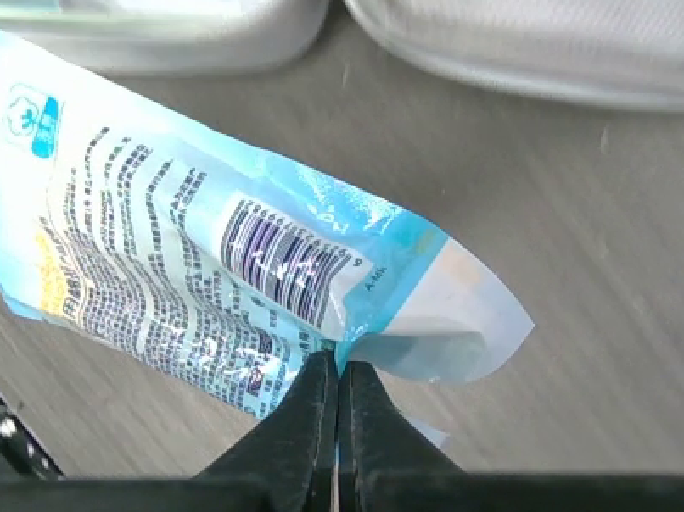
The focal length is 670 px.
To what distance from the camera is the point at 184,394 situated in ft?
1.11

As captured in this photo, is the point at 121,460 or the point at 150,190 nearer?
the point at 150,190

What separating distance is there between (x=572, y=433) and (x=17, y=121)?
0.939 feet

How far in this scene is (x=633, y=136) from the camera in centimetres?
31.3

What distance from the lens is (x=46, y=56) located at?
15.0 centimetres

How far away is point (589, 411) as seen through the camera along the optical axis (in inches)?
12.98

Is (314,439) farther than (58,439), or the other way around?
(58,439)

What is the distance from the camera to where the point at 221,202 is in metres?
0.14

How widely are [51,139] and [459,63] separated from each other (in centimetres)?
14.1

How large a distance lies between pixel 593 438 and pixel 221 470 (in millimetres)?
293

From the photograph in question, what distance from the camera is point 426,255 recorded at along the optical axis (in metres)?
0.13

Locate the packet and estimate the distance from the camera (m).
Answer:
(172, 250), 0.150 m

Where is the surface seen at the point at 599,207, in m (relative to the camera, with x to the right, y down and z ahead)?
(0.123, -0.023, 0.318)

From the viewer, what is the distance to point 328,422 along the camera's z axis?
0.333 feet

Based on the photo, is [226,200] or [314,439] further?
[226,200]

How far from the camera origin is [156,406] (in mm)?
339

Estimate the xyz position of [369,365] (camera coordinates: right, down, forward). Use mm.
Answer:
(6, 22, 136)

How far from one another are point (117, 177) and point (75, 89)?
0.85 inches
